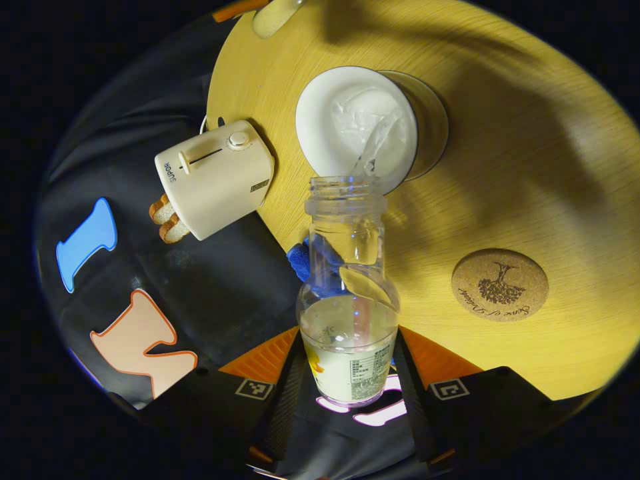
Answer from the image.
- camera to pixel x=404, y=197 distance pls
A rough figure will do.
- About 16 centimetres
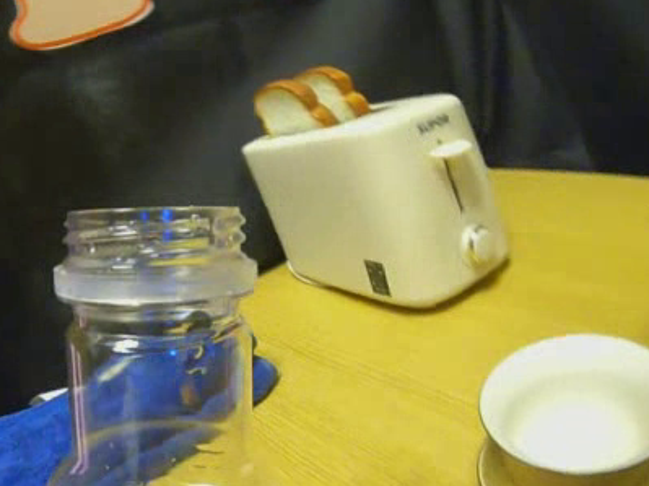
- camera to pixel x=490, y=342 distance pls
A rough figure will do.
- About 33 centimetres
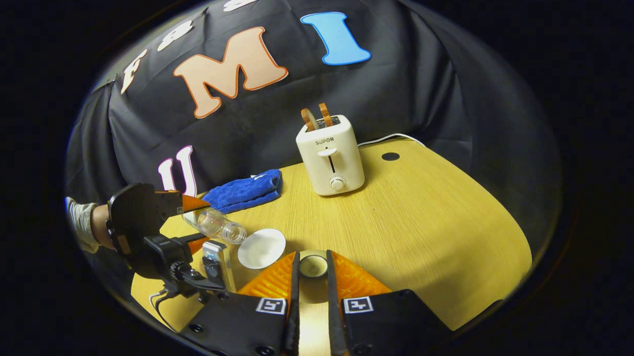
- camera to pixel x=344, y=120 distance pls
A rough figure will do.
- About 37 centimetres
